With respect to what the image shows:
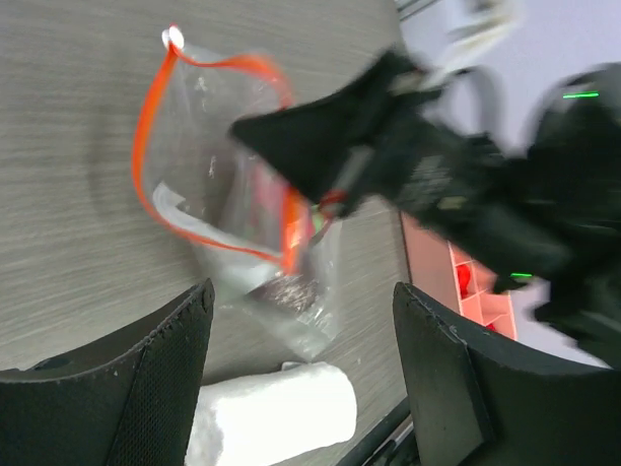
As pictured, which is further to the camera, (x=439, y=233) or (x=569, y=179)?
(x=439, y=233)

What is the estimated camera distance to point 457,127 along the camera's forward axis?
79.8 centimetres

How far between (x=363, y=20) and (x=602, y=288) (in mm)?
631

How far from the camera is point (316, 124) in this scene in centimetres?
23.6

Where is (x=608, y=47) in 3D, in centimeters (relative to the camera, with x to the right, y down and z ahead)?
(47.3, -29.5, 62.2)

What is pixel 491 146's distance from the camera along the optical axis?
8.32 inches

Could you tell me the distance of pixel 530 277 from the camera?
0.207m

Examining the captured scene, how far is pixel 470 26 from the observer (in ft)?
0.622

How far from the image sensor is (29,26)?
312 mm

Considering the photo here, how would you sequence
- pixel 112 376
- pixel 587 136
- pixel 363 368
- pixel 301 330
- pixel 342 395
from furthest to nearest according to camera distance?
pixel 363 368 → pixel 301 330 → pixel 342 395 → pixel 587 136 → pixel 112 376

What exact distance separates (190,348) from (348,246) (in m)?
0.452

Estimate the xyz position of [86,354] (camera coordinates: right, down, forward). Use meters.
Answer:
(-0.045, 0.025, 0.081)

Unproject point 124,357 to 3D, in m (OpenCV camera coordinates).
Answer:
(-0.037, 0.025, 0.078)

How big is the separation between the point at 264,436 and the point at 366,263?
1.009 ft

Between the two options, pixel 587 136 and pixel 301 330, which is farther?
pixel 301 330

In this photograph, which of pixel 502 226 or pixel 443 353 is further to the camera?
pixel 502 226

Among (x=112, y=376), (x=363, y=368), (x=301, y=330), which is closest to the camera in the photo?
(x=112, y=376)

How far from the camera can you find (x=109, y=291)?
1.060 feet

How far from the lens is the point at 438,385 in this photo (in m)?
0.097

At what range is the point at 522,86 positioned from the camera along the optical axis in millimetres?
711

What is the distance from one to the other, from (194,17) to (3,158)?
0.245 metres

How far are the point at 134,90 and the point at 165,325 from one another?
33.1 cm

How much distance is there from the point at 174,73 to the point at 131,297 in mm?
223
